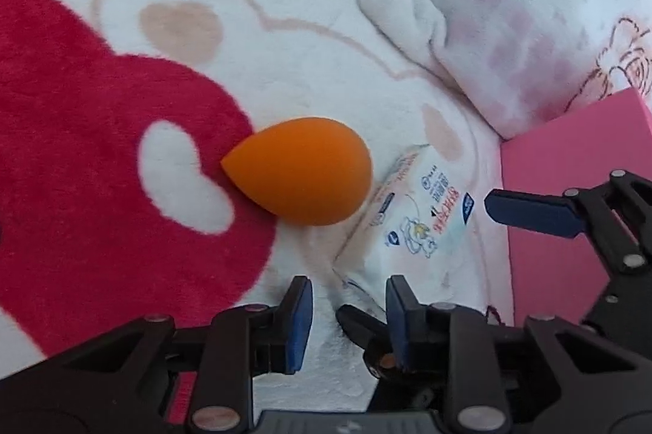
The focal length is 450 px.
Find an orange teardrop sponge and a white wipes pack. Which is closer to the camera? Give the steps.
Orange teardrop sponge: at (303, 172), depth ≈ 15.3 cm
White wipes pack: at (421, 221), depth ≈ 19.9 cm
Compare the depths: 15.3 < 19.9
Answer: orange teardrop sponge
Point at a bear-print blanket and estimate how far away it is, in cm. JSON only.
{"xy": [9, 142], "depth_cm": 10.5}
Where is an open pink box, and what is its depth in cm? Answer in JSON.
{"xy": [585, 148], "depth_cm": 25.6}
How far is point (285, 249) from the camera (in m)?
0.167
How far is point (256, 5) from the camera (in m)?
0.186
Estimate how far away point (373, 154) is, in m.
0.214
